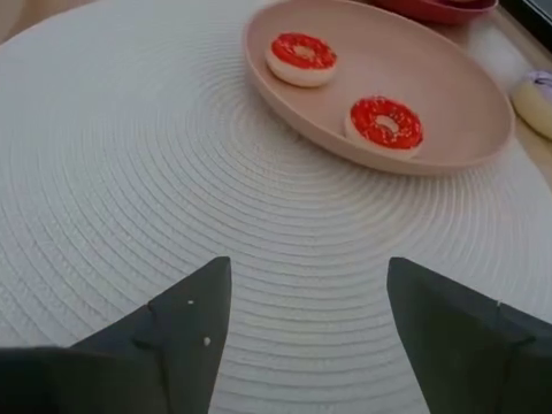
<question>Which is at less depth: the salmon plate near column 454, row 105 or the mat near column 87, row 207?
a: the salmon plate b: the mat</question>
<answer>b: the mat</answer>
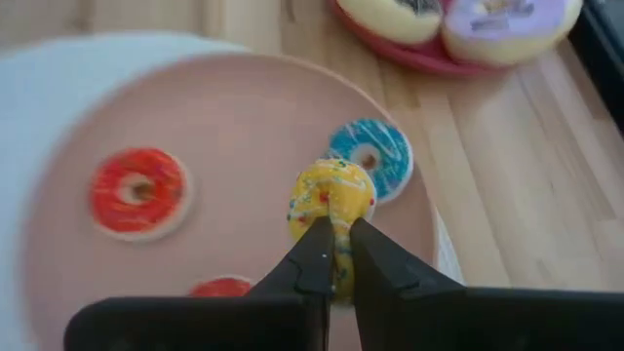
<question>Which is at less depth: the salmon-pink plate near column 243, row 116 or the small yellow sprinkled donut near column 332, row 199?
a: the small yellow sprinkled donut b: the salmon-pink plate</question>
<answer>a: the small yellow sprinkled donut</answer>
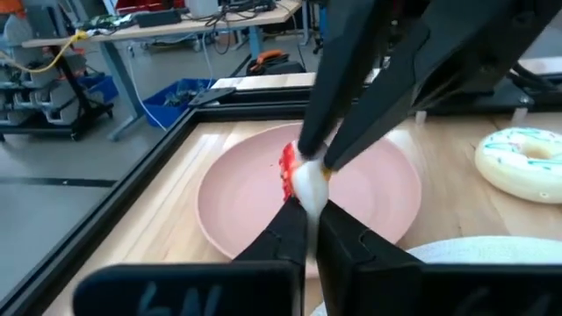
<question>Which is at less depth: the tiny red donut near column 288, row 168 or pixel column 487, row 233?
a: pixel column 487, row 233 b: the tiny red donut near column 288, row 168</question>
<answer>b: the tiny red donut near column 288, row 168</answer>
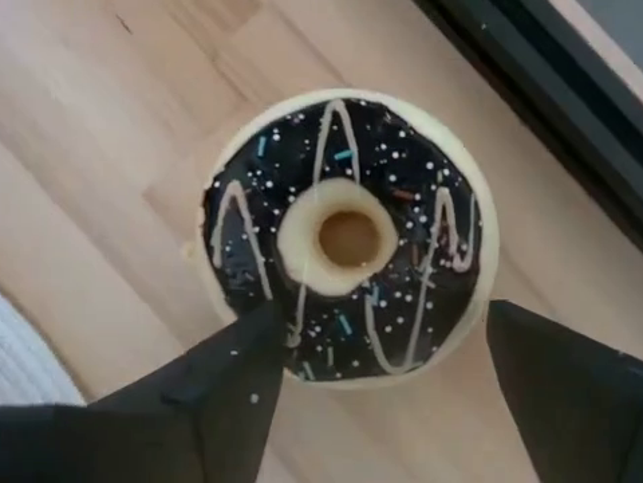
<question>Which is at less depth: the chocolate donut near column 348, row 238 or pixel column 200, row 317?
a: pixel column 200, row 317 b: the chocolate donut near column 348, row 238</question>
<answer>b: the chocolate donut near column 348, row 238</answer>
